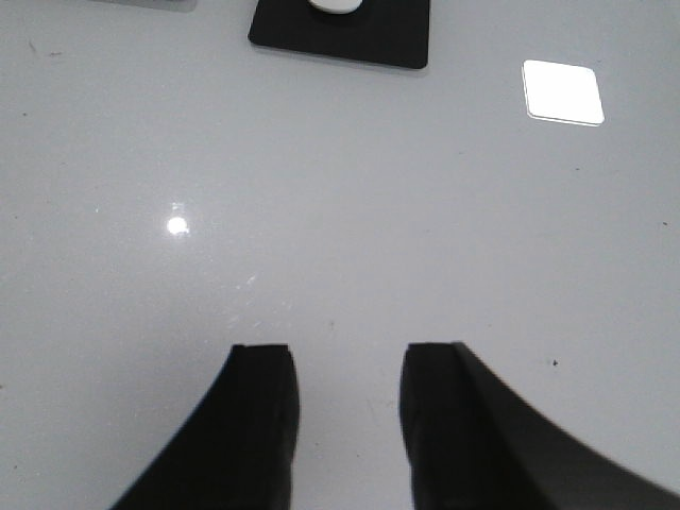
Tell me how far into the scene pixel [342, 106] sits, measured from the camera. Give it in cm. Digits only.

44.9

Depth order question: does pixel [678, 327] come after pixel [636, 115] going away from the camera? (Y/N)

N.

Tell me the distance from the viewpoint to pixel [211, 73]. Give it in cm. Digits only.

45.4

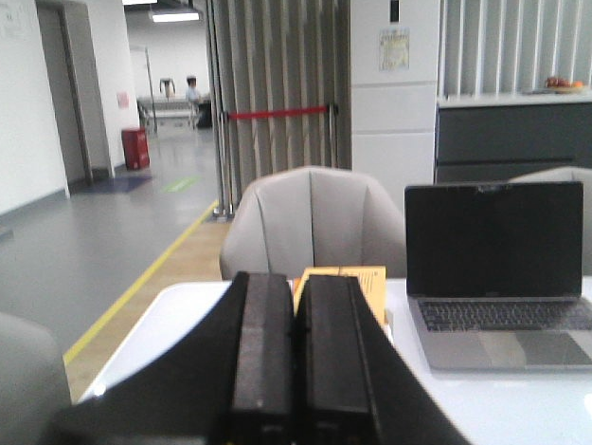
Tell me how far into the scene pixel [409, 435] sits, measured from the camera. Give it in cm. Digits only.

6.9

Depth order question: does pixel [496, 287] come after pixel [447, 422] going away from the camera? (Y/N)

Y.

Tell me the distance from the viewpoint to pixel [457, 385]. Give it in cm. Digits only.

63.4

